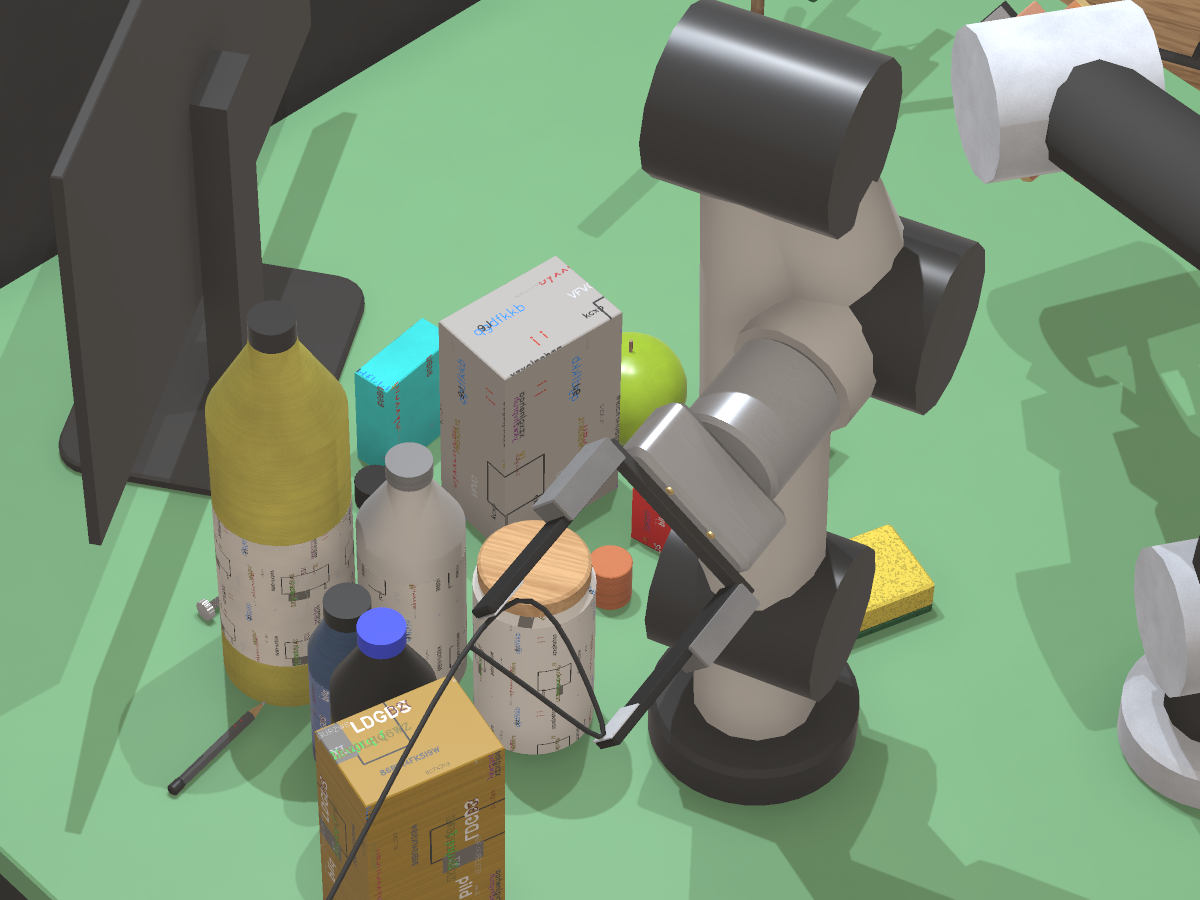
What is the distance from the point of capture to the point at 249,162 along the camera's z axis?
2.80 metres

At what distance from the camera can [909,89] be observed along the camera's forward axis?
3.16 metres

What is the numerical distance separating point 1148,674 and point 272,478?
58.4 cm

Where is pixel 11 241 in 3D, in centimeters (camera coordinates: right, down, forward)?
(-41.4, -14.7, 297.8)

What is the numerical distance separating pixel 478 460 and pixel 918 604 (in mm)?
305

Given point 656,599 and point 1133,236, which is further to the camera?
point 1133,236

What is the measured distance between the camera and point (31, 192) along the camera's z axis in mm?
2963

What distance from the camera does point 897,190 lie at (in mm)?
3082

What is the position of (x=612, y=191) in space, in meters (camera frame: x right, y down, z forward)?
(0.009, -0.188, 3.077)

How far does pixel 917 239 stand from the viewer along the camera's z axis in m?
2.37

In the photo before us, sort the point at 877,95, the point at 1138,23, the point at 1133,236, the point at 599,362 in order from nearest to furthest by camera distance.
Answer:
the point at 877,95
the point at 1138,23
the point at 599,362
the point at 1133,236

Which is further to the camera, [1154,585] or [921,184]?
[921,184]

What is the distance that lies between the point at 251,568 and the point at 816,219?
0.54 metres

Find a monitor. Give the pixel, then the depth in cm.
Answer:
[175, 239], 274.8 cm

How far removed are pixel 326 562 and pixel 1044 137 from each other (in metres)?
0.52

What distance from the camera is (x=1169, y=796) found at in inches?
105.96

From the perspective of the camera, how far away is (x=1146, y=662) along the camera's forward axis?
2.73 m

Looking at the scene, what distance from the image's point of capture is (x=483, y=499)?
2816 millimetres
